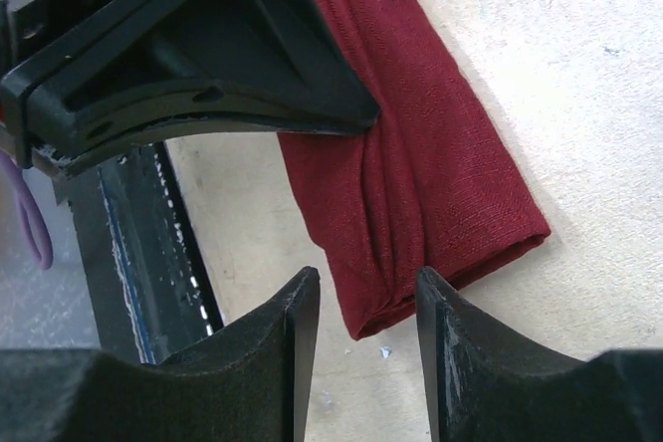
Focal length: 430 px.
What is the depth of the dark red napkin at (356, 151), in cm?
19.0
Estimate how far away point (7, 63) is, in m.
0.101
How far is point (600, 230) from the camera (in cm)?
15.6
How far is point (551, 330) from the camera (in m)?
0.163
